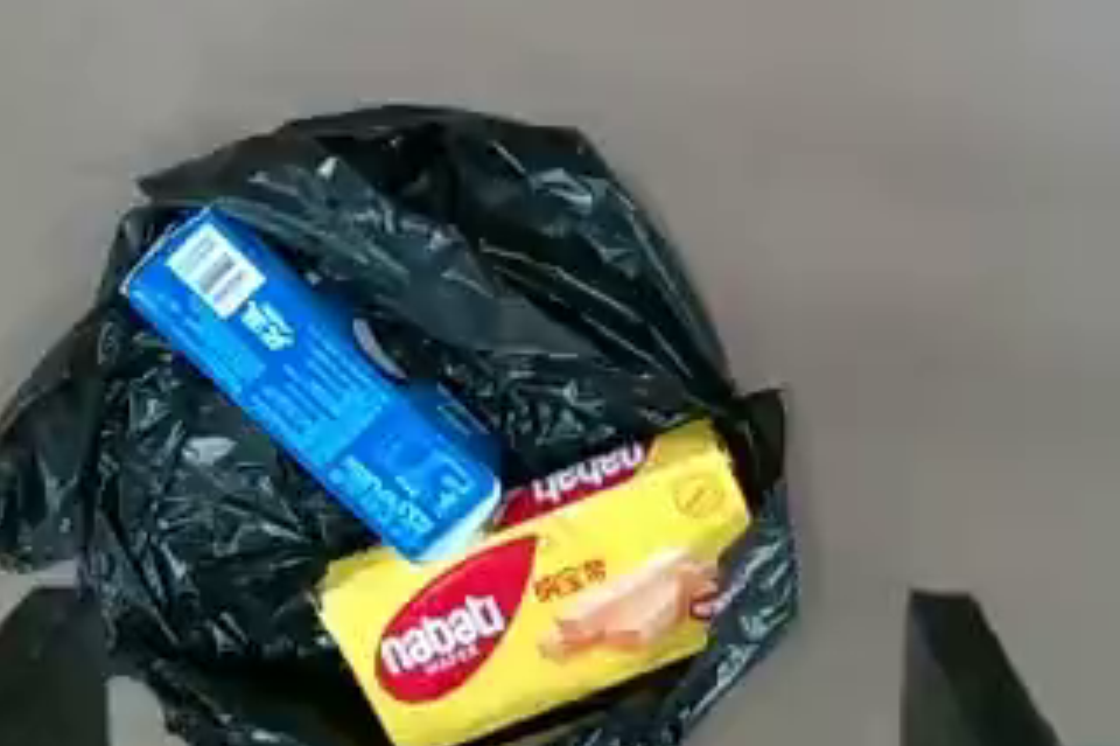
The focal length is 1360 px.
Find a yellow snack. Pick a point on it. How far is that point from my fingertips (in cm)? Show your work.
Where the fingertips would meet: at (511, 614), depth ~ 15.6 cm
Yellow snack: at (589, 590), depth ~ 62.3 cm
Forward = object depth - fingertip depth = 62.3 - 15.6 = 46.7 cm
Right of the fingertips ~ 1.1 cm
Down from the fingertips ~ 14.0 cm
Straight-line distance = sqrt(forward**2 + right**2 + down**2) = sqrt(46.7**2 + 1.1**2 + 14.0**2) = 48.8 cm
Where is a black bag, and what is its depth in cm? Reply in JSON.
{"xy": [495, 257], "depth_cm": 59.5}
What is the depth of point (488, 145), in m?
0.587
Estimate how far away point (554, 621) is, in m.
0.627
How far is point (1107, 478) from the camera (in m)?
0.645
